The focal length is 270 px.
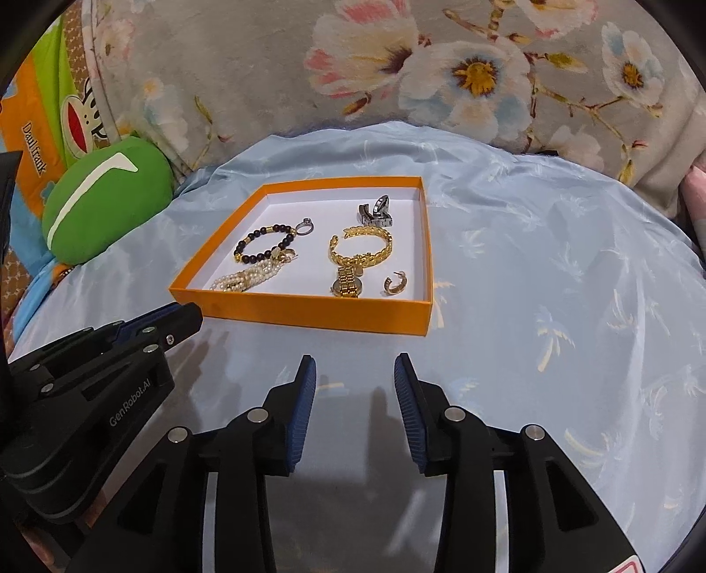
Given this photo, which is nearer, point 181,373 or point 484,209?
point 181,373

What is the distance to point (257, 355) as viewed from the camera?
0.174 meters

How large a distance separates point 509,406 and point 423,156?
1.023 ft

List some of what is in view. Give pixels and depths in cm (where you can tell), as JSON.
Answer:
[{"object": "blue cloth", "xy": [551, 273], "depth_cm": 20.2}, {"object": "pearl strand", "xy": [244, 278]}]

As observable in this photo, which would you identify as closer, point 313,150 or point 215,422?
point 215,422

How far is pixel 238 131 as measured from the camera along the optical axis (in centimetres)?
40.9

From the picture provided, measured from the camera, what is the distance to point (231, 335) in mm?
188

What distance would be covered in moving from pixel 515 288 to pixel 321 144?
324 mm

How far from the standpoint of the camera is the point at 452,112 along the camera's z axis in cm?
33.8

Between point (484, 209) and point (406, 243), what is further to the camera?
point (484, 209)

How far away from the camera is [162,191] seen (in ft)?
1.416

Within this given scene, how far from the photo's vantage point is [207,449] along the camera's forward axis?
0.064 meters

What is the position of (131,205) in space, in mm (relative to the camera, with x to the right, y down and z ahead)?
(-439, -178, 380)

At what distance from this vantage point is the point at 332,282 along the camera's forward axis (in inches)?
8.73

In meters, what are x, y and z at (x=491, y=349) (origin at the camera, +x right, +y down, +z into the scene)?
(0.088, 0.034, 0.159)

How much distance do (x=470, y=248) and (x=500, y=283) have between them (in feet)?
0.164

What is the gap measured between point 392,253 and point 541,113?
0.379 meters

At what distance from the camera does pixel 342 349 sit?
0.172 m
